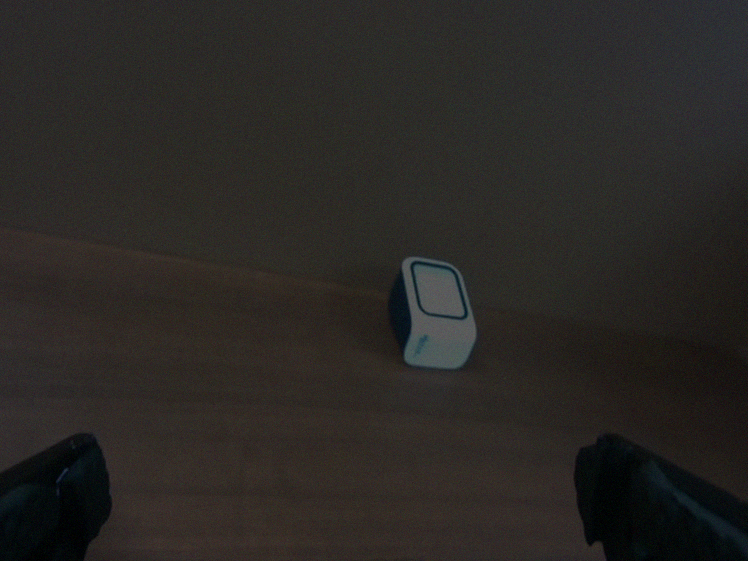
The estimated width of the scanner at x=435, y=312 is 104mm.
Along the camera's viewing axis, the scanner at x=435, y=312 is 615mm out.
